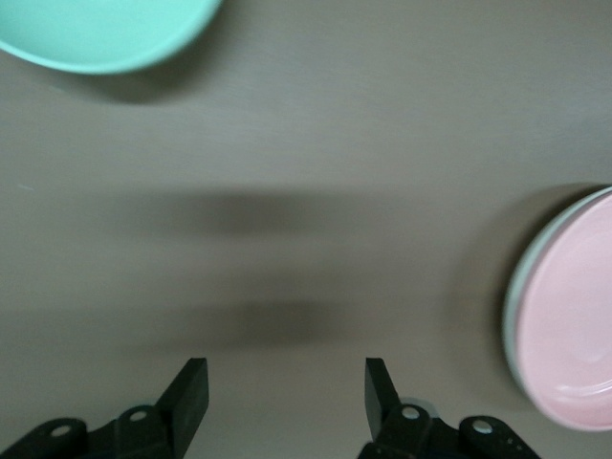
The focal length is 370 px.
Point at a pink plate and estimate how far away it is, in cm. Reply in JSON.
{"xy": [557, 319], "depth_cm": 29.9}
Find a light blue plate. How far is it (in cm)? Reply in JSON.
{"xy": [97, 37], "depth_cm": 19.9}
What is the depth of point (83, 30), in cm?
19.8
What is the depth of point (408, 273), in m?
0.277
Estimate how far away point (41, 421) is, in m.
0.256
